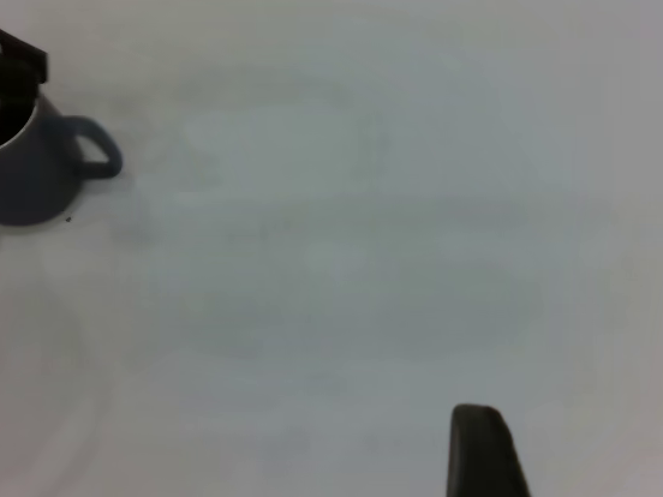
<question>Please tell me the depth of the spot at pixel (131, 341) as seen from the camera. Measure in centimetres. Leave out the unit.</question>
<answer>49.7</answer>
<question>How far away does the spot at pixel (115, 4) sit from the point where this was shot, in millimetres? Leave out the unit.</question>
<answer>646</answer>
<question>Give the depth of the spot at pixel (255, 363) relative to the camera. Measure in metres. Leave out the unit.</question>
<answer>0.487</answer>
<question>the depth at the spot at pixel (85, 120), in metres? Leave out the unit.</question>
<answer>0.562</answer>
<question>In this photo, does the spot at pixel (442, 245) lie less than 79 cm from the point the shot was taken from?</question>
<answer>yes</answer>
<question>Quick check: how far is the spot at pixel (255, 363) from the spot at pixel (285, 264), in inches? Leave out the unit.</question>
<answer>3.0</answer>
